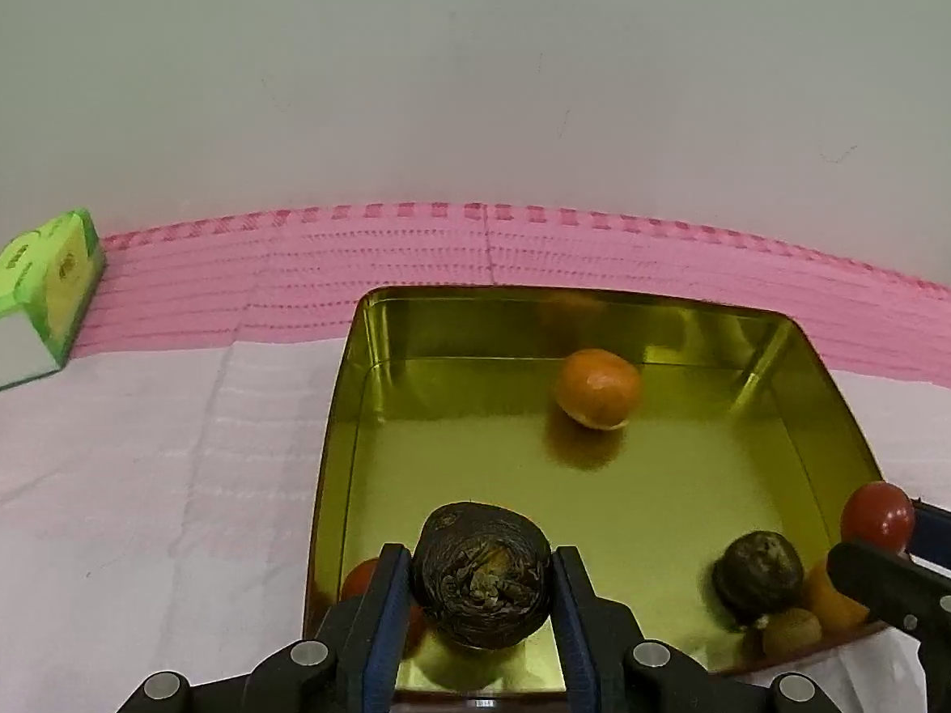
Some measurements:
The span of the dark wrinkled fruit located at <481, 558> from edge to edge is 1.2 in.
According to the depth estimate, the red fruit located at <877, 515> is 4.5 in from the camera.
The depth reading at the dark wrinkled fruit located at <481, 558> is 4.3 in.
